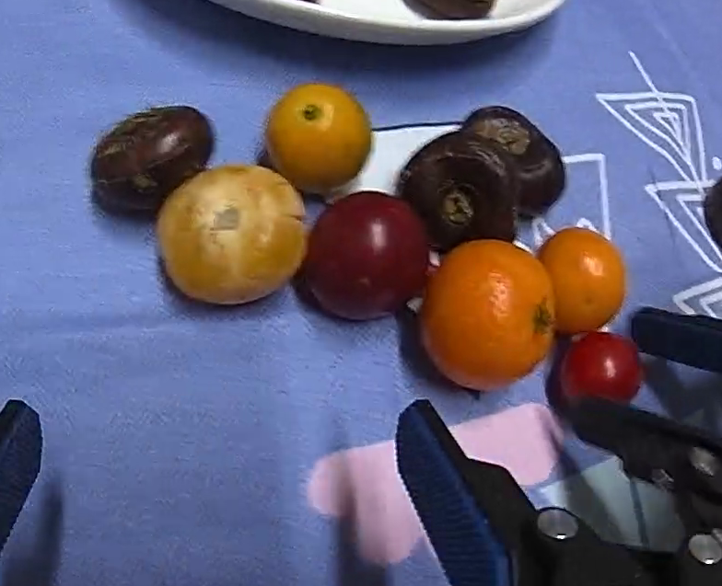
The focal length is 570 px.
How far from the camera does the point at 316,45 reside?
22.0cm

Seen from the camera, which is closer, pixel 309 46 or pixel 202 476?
pixel 202 476

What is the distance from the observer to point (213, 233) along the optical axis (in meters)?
0.148

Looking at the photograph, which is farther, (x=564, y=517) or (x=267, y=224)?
(x=267, y=224)

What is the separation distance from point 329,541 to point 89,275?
4.33 inches

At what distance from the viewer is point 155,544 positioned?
5.51 inches

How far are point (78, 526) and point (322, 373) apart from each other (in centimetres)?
8.5

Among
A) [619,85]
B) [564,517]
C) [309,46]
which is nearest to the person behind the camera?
[564,517]

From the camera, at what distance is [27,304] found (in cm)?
15.4

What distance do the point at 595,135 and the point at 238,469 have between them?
20.8 cm

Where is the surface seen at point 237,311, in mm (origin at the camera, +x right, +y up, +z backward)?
(-38, -6, -171)

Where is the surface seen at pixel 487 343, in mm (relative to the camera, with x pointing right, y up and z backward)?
(35, -14, -151)

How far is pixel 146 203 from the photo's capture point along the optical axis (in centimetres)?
15.8

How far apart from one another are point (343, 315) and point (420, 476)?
67 mm

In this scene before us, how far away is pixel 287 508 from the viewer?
0.504 ft

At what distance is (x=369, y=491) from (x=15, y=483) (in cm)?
10.1

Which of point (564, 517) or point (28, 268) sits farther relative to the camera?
point (28, 268)

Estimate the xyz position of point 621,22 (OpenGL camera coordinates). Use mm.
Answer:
(165, 153, -285)

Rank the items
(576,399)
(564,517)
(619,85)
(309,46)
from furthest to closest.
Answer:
(619,85) > (309,46) > (576,399) > (564,517)

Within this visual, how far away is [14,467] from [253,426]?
7.8 cm

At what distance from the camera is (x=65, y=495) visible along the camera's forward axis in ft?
0.452

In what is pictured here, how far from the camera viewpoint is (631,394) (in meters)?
0.176

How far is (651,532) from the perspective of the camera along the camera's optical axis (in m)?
0.177
